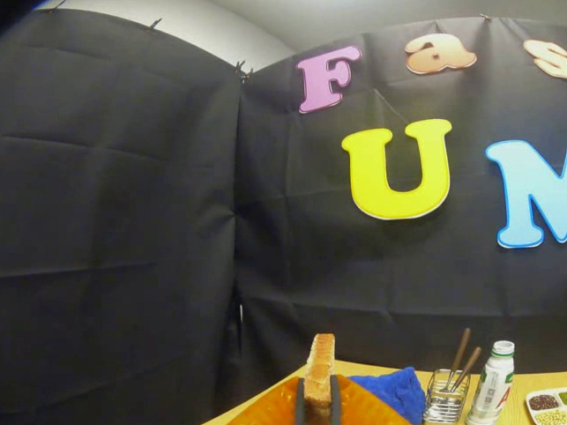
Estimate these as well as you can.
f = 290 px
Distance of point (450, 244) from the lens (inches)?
approximately 23.6 in
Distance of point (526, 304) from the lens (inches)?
approximately 17.5 in
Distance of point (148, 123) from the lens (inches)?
approximately 33.0 in
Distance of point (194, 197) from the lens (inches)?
approximately 37.4 in
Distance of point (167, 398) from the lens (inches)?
approximately 26.8 in
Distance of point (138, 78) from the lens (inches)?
approximately 31.5 in
